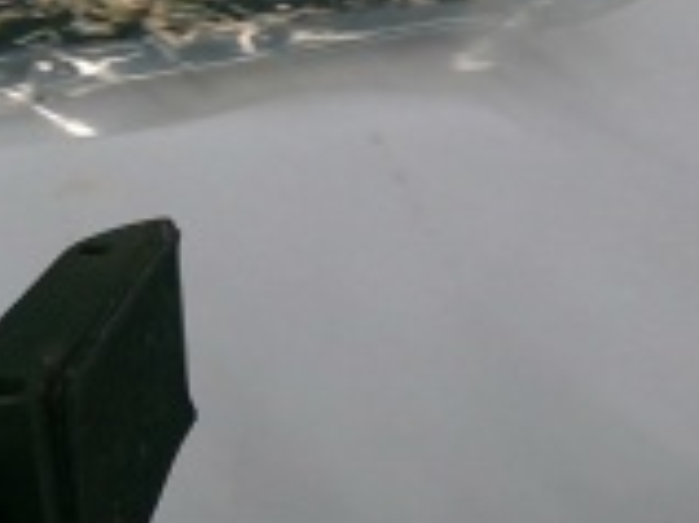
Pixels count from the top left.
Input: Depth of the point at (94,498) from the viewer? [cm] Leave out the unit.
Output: 7.7
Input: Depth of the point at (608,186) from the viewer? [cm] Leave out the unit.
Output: 22.6
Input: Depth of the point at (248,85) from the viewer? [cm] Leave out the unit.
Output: 24.1
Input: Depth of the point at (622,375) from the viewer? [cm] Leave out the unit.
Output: 19.2
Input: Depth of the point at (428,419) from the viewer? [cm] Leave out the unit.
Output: 18.3
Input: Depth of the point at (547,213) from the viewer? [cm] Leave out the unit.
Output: 21.9
